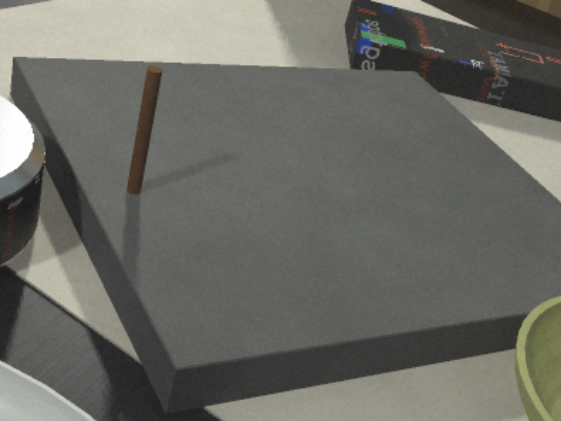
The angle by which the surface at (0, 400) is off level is 43°.
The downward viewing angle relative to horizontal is 31°.
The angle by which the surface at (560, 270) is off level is 0°.
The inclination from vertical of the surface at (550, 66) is 90°.
